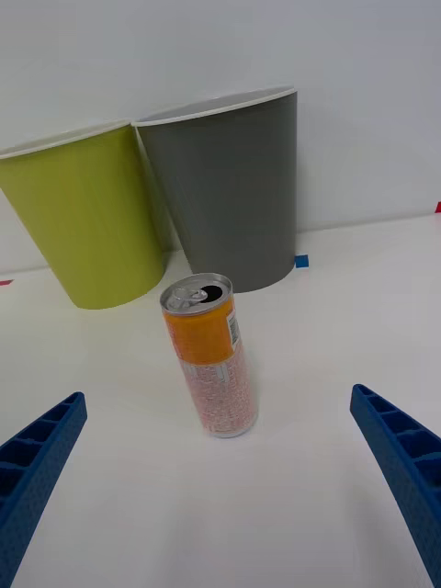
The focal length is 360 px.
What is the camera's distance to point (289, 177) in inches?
17.42

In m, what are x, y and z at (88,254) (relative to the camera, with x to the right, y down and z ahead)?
(-0.170, -0.057, 0.480)

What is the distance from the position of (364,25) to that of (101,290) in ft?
1.632

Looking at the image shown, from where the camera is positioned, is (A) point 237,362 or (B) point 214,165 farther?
(B) point 214,165

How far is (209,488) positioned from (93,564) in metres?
0.091

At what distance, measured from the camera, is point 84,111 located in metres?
0.551

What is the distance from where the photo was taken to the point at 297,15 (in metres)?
0.464

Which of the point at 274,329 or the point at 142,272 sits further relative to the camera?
the point at 142,272

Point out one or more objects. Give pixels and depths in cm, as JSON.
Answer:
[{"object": "can", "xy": [209, 353], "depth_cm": 25.1}, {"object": "light green bin", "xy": [86, 217], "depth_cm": 45.2}, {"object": "gray bin", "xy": [240, 188], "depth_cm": 41.1}]

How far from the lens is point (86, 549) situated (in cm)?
24.7

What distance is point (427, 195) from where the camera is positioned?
0.572 meters

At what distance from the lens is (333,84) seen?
50.2cm

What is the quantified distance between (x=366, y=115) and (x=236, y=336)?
1.442 feet

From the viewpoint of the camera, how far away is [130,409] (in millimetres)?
352

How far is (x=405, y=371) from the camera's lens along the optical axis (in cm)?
32.5

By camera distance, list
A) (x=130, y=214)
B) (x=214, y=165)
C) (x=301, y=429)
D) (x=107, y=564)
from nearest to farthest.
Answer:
(x=107, y=564) < (x=301, y=429) < (x=214, y=165) < (x=130, y=214)

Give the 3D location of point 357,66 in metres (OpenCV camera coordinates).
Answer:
(0.193, -0.315, 0.488)

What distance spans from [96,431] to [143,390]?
5.9cm
